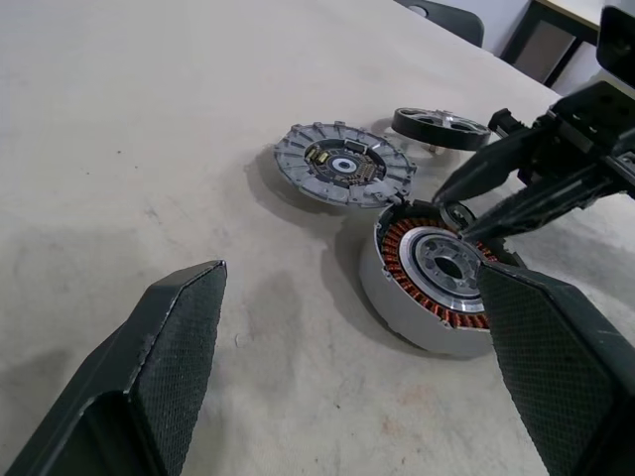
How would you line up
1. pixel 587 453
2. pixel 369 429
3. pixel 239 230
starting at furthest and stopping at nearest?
1. pixel 239 230
2. pixel 369 429
3. pixel 587 453

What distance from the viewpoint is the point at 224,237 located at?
0.16 meters

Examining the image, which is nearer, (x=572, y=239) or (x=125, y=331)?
(x=125, y=331)

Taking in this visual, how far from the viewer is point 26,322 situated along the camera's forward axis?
107 millimetres

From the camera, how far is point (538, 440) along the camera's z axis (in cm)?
7.2

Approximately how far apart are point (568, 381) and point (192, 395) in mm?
75

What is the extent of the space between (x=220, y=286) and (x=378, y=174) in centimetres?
9.8

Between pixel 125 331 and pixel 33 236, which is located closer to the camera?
pixel 125 331

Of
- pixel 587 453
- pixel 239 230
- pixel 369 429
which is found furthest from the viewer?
pixel 239 230

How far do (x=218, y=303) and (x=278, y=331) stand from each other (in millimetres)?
22

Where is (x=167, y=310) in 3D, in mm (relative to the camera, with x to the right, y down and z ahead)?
(-26, 12, 70)

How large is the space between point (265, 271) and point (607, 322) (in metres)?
0.11

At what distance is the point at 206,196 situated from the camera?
0.565 feet

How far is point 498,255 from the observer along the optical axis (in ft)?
0.55

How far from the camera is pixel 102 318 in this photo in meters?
0.11

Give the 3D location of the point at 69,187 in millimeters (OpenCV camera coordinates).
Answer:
(-96, -22, 153)

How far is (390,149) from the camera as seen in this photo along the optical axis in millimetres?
201

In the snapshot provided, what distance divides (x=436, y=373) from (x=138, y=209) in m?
0.13

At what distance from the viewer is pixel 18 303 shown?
0.367 ft

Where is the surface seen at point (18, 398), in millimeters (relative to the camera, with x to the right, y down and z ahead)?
(-65, 34, 87)

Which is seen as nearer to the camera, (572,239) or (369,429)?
(369,429)

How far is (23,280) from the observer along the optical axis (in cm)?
11.8

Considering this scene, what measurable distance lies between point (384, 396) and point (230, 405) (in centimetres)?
5.4
